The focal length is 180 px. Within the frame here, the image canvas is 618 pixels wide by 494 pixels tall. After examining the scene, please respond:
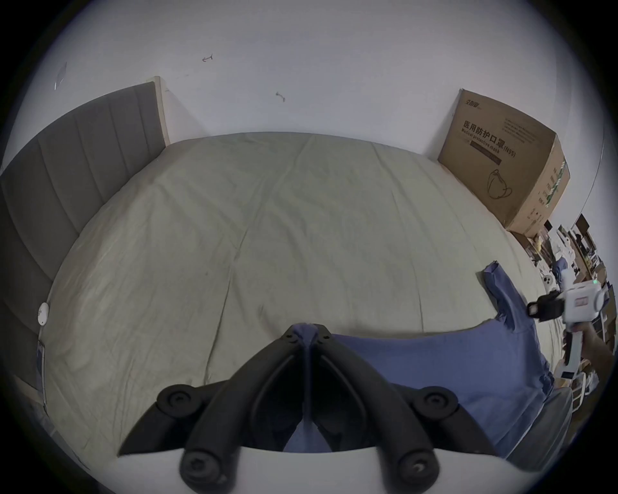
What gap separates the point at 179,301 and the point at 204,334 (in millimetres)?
60

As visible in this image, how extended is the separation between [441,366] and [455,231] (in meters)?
0.334

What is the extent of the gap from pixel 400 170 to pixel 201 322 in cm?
68.0

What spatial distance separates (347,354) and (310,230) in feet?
0.774

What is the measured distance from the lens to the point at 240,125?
27.24 inches

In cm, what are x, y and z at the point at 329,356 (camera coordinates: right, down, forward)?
(0.9, 5.0, 7.5)

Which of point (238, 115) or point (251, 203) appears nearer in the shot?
point (251, 203)

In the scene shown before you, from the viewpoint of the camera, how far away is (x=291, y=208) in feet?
1.083

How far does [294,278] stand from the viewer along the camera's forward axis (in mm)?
234

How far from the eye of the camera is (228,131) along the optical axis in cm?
70.3

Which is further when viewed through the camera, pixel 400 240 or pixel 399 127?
pixel 399 127

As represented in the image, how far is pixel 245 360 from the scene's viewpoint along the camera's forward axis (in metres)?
0.161

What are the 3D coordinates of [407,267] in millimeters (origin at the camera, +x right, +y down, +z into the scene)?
(157, 31, 266)

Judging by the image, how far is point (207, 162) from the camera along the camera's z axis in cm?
46.1

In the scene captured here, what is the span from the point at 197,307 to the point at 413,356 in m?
0.266

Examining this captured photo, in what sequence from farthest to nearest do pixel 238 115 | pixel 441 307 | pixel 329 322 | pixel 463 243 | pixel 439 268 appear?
1. pixel 238 115
2. pixel 463 243
3. pixel 439 268
4. pixel 441 307
5. pixel 329 322

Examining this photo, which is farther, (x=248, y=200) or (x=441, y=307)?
(x=248, y=200)

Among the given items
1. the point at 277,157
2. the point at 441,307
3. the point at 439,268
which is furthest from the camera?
the point at 277,157

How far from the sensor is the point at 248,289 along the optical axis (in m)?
0.217

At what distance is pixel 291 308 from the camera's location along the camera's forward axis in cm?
20.7

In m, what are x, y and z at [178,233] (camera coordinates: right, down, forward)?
(-0.227, -0.026, 0.264)

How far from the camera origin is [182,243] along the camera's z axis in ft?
0.821

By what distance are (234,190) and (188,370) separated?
13.31 inches
